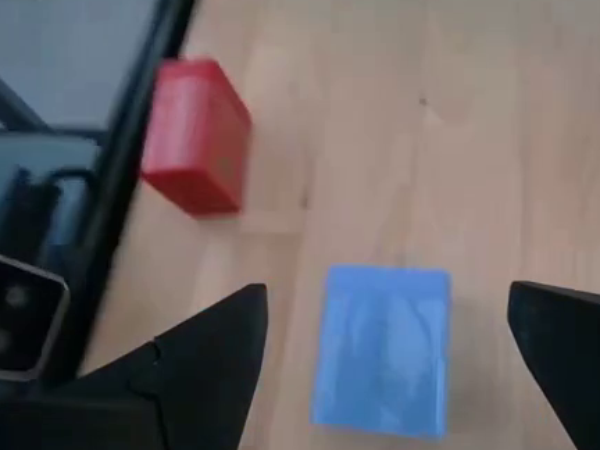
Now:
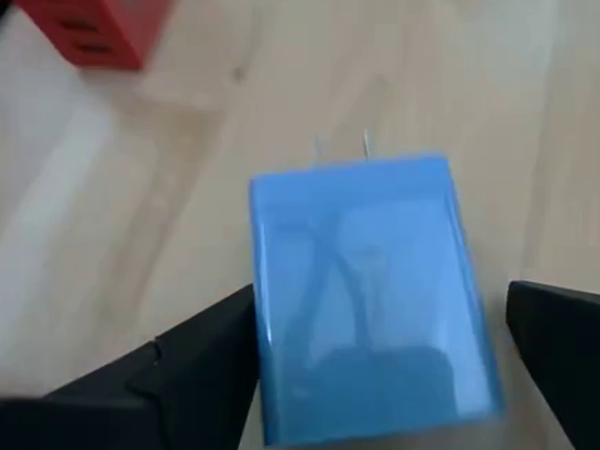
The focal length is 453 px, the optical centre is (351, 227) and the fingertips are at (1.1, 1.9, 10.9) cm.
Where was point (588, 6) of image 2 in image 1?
[542, 92]
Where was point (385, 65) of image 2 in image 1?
[405, 173]
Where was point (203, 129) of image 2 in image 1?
[290, 248]
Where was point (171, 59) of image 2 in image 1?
[256, 198]
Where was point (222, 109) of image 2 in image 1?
[300, 230]
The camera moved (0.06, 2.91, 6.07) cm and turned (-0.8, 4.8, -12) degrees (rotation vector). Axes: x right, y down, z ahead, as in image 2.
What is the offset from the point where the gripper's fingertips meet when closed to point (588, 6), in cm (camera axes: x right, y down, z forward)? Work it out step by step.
In image 1: (542, 92)
Lens distortion: small
Without the rotation = (542, 92) rotated by (0.8, -4.8, 12) degrees = (523, 127)
Parallax in y = 127 - 6 = 121 px
Pixels from centre = 127 - 227 = -100 px
Depth = (focal length * move down - pixels from centre * move ahead) / parallax = (453 * 2.91 - (-100) * 6.07) / 121 = (1318.23 - (-607)) / 121 = 1925.23 / 121 = 15.9 cm
Right of the camera: about 8.4 cm
Down from the camera: about -7.9 cm
From the fingertips = (right, down, depth) - fingertips = (8.4, -7.9, 15.9) - (1.1, 1.9, 10.9) = (7.3, -9.8, 5.0) cm
Would closing now pinch that exact spot? no
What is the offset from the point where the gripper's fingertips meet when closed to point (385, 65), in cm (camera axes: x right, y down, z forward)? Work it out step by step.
In image 1: (405, 173)
Lens distortion: small
Without the rotation = (405, 173) rotated by (0.8, -4.8, 12) degrees = (378, 175)
Parallax in y = 175 - 65 = 110 px
Pixels from centre = 175 - 227 = -52 px
Depth = (focal length * move down - pixels from centre * move ahead) / parallax = (453 * 2.91 - (-52) * 6.07) / 110 = (1318.23 - (-315.64)) / 110 = 1633.87 / 110 = 14.9 cm
Right of the camera = (x - centre x) * depth / focal length = (385 - 351) * 14.9 / 453 = 1.1 cm
Down from the camera = (y - centre y) * depth / focal length = (65 - 227) * 14.9 / 453 = -5.3 cm
From the fingertips = (right, down, depth) - fingertips = (1.1, -5.3, 14.9) - (1.1, 1.9, 10.9) = (0.0, -7.2, 4.0) cm
Would closing now pinch that exact spot? no
